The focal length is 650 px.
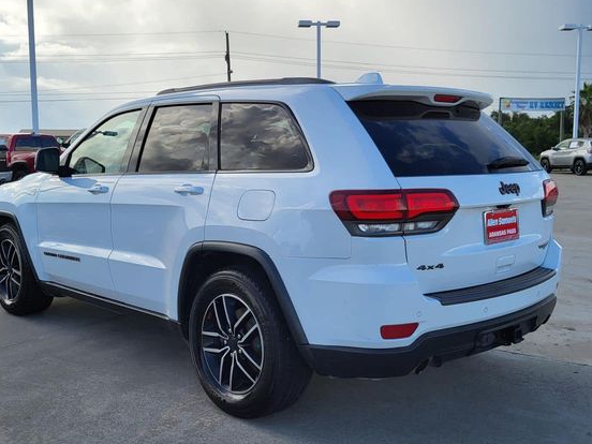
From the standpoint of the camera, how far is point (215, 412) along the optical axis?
12.2 feet

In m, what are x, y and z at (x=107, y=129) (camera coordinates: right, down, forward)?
(-1.40, -0.69, 4.82)

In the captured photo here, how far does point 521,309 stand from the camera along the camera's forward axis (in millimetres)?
3533

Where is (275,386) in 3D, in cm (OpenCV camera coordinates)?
(-11, 85, 336)

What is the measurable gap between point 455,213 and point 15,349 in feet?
11.3

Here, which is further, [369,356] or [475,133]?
[475,133]

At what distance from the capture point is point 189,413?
3.69 m

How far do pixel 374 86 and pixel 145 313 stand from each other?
6.74ft

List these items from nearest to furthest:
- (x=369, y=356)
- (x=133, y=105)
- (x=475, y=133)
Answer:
(x=369, y=356)
(x=475, y=133)
(x=133, y=105)

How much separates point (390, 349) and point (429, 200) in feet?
2.35

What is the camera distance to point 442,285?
316 centimetres

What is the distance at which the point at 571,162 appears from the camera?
30.2 metres

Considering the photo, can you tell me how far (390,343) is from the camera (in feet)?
9.95

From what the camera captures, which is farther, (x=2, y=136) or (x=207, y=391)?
(x=2, y=136)

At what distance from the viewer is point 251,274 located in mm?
3458

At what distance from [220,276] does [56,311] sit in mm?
2975

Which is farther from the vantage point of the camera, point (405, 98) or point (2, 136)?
point (2, 136)

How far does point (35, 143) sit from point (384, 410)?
18454 mm

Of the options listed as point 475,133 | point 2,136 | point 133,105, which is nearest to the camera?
point 475,133

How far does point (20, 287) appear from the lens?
5.53 meters

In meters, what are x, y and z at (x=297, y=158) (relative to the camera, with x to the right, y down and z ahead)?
(0.01, -0.33, 3.35)

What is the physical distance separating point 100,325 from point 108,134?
1682 mm

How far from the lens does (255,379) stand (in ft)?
11.6
